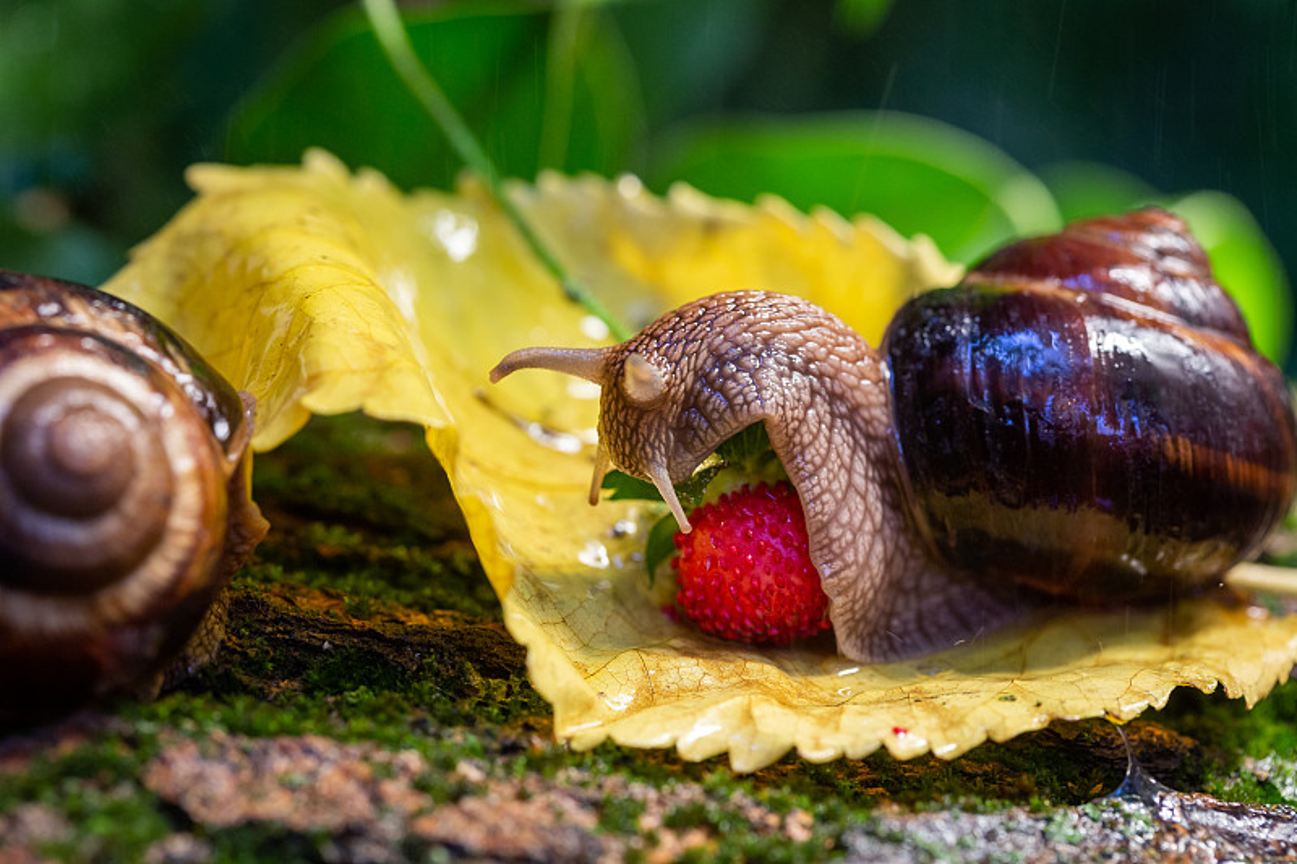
Depth of the blurred green leaf at x=869, y=174 from the viewer, in mm? Tell me briefly.
About 189 mm from the camera.
Out of the red strawberry at x=751, y=568 and point x=876, y=263, which is closer in? Tell me briefly.
The red strawberry at x=751, y=568, by the look of it.
Find the depth of point x=730, y=187. (in mm) Tell me briefly.
Depth: 195 mm.
Is point x=787, y=247 nearer the camera than point x=918, y=396 is?
No
How far is the red strawberry at x=751, y=568 from point x=787, y=247, in mm? Tell me briefly.
About 49 mm apart.
What's the as-the-crow-flies distance from point x=918, y=396 to the blurred green leaf at x=869, y=174, in mm? Tell me briefly.
Best guess: 60 mm.
